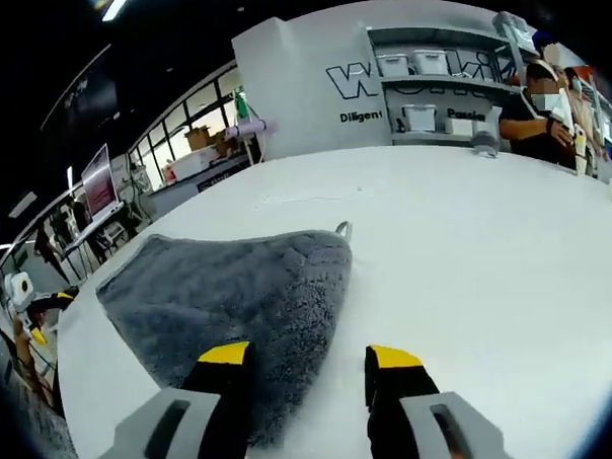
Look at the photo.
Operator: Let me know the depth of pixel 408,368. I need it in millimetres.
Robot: Pixel 408,368 sits about 72 mm away.
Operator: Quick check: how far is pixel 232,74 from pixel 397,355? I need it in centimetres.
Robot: It's about 415 cm.
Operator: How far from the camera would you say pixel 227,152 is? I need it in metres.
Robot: The camera is 2.57 m from pixel 227,152.
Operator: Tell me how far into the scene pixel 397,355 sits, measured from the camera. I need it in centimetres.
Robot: Depth: 8 cm.
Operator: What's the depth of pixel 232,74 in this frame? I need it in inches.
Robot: Roughly 112 in.
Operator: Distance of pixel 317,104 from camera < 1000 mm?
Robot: No
